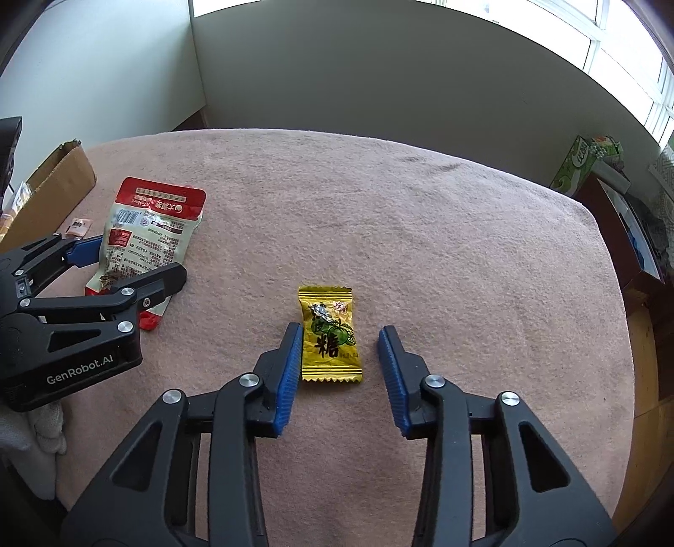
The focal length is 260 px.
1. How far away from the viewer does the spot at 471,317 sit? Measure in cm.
About 12.9 centimeters.
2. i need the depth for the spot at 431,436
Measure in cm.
About 6.3 centimeters.
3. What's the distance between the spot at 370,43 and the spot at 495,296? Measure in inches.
About 23.6 inches.
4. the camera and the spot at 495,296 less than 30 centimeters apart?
Yes.
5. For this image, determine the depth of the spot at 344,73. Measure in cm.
About 50.3 centimeters.
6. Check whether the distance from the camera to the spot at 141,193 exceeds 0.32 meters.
No.
